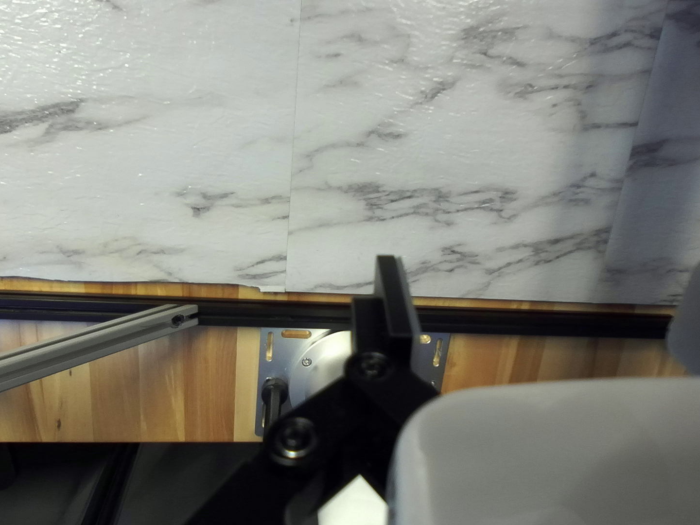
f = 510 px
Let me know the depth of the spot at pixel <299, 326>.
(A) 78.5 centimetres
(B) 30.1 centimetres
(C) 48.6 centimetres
(C)

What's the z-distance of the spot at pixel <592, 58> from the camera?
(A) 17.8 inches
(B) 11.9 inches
(A)

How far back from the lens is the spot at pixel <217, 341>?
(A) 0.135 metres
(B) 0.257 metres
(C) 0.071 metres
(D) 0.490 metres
(D)

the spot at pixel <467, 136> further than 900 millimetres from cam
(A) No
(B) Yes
(A)

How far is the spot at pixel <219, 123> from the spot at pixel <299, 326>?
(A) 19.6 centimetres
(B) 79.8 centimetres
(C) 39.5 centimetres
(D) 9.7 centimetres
(A)

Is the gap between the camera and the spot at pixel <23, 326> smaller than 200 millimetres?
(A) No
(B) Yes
(A)

